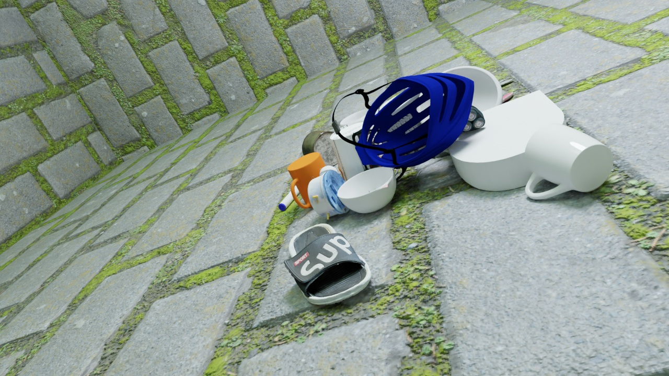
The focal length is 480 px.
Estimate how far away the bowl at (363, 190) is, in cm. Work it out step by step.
Edge pixels: (337, 191), (395, 191)
Physical size across the line of sight ≈ 10.8 cm
Size in the image = 395 - 337 = 58 px
Distance = focal length × physical size / size in the image = 480 × 10.8 / 58 = 89.4 cm
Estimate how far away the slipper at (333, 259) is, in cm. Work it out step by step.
Edge pixels: (303, 230), (348, 298)
Physical size across the line of sight ≈ 13.1 cm
Size in the image = √((348 - 303)² + (298 - 230)²) = 82 px
Distance = focal length × physical size / size in the image = 480 × 13.1 / 82 = 76.7 cm
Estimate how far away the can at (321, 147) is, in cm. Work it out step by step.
Edge pixels: (302, 152), (335, 152)
Physical size across the line of sight ≈ 8.5 cm
Size in the image = 335 - 302 = 33 px
Distance = focal length × physical size / size in the image = 480 × 8.5 / 33 = 123.6 cm
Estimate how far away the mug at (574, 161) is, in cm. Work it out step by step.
Edge pixels: (525, 158), (613, 158)
Physical size across the line of sight ≈ 12.4 cm
Size in the image = 613 - 525 = 88 px
Distance = focal length × physical size / size in the image = 480 × 12.4 / 88 = 67.6 cm
